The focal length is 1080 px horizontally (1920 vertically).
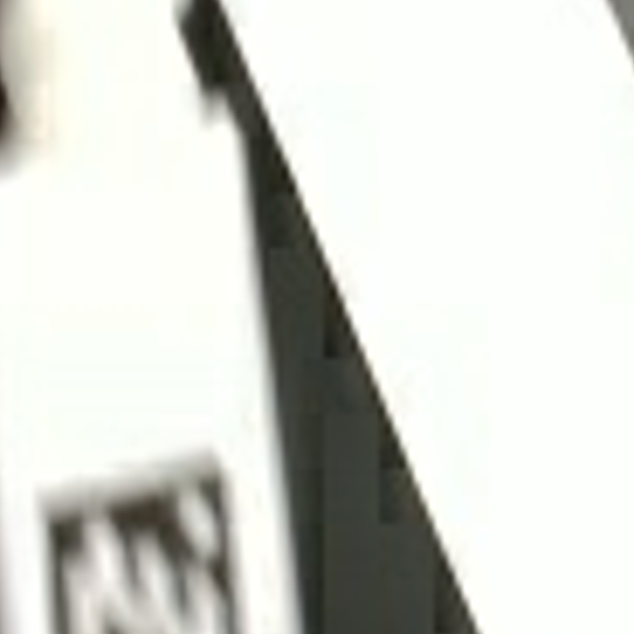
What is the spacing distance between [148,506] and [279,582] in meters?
0.01

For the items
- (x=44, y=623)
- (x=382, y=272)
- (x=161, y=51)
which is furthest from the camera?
(x=382, y=272)

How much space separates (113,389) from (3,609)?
0.02 m

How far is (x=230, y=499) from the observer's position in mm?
117

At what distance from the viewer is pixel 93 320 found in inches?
4.69

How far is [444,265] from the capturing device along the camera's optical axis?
0.16 metres

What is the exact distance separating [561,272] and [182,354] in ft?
0.22

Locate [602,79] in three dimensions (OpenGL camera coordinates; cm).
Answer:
(4.5, 2.1, -16.8)

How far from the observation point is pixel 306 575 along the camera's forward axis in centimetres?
15.0

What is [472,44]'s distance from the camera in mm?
168

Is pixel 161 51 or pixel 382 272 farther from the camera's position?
pixel 382 272

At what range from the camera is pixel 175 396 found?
119 mm

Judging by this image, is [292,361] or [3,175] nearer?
[3,175]

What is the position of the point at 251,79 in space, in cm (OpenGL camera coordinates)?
(-1.0, 2.0, -16.5)

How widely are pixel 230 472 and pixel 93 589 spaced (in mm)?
16

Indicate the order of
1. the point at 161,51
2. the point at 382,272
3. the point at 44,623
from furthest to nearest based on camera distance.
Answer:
1. the point at 382,272
2. the point at 161,51
3. the point at 44,623

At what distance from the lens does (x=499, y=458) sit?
15.5 cm

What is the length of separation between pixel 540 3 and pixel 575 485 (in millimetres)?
44

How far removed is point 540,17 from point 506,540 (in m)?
0.05

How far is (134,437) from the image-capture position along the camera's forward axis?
0.384 ft

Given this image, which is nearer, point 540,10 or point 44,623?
point 44,623

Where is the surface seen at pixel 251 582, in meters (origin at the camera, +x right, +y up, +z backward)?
(-0.007, -0.016, -0.115)

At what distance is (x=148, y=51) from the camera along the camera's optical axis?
0.443 feet
